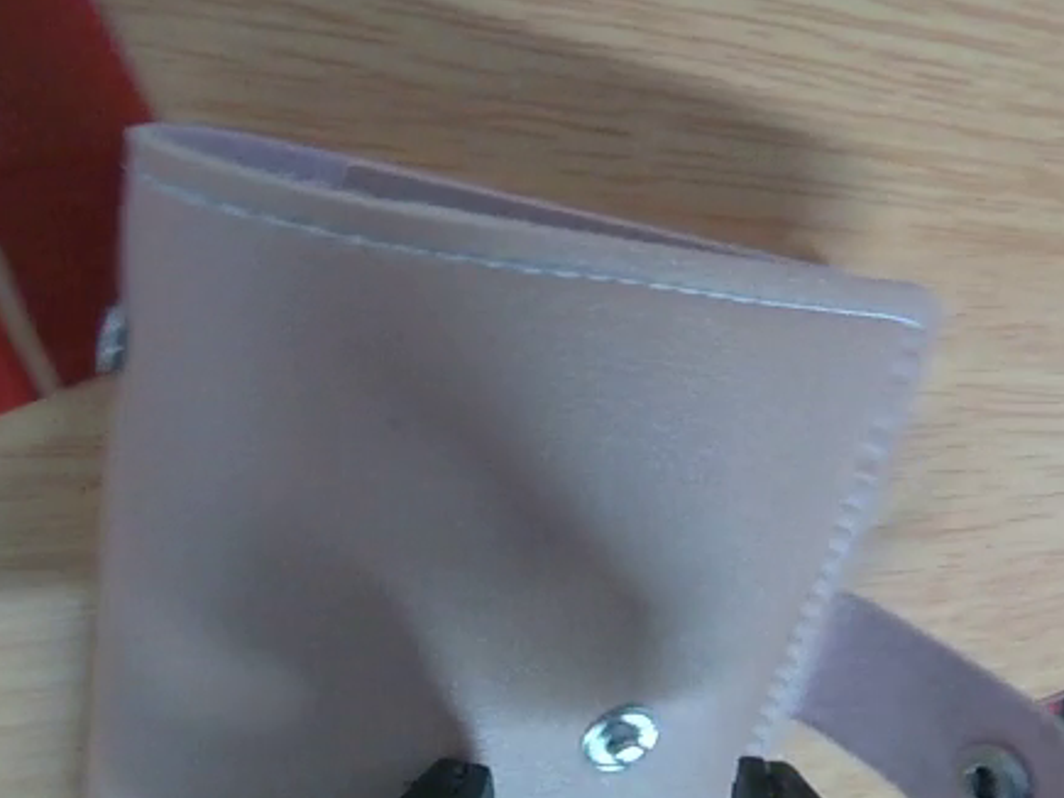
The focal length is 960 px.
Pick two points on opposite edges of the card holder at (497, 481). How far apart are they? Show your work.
True size ≈ 7.9 cm
Edges: (100, 592), (815, 642)
Apparent size = √((815 - 100)² + (642 - 592)²) = 717 px
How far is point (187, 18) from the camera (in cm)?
7.5
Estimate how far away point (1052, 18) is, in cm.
10.5
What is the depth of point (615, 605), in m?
0.093
